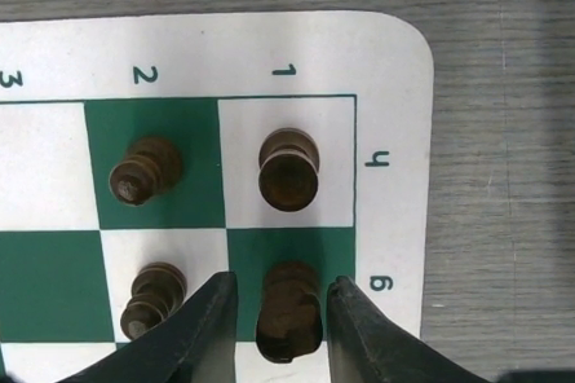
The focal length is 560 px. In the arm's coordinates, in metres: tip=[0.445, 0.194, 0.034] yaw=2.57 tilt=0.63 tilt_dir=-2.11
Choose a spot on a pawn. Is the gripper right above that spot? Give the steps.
Pawn: pixel (156, 299)
Going straight down, the gripper lands at: (277, 287)
Error right in the picture ~ -0.033 m
Error up in the picture ~ -0.003 m
Picture right, in the arm's axes = (cos(yaw), sin(yaw)) = (cos(2.57), sin(2.57)) = (-0.841, 0.541)
Picture up, in the arm's axes = (-sin(yaw), cos(yaw)) = (-0.541, -0.841)
Move = error right * picture right + error up * picture up = -0.033 * (-0.841, 0.541) + (-0.003) * (-0.541, -0.841) = (0.029, -0.015) m
Goal = tip + move = (0.445, 0.194) + (0.029, -0.015) = (0.474, 0.179) m
Length of the move = sqrt(0.029**2 + (-0.015)**2) = 0.033 m
Lined up (within 0.02 m)? 0.033 >= 0.02, so no
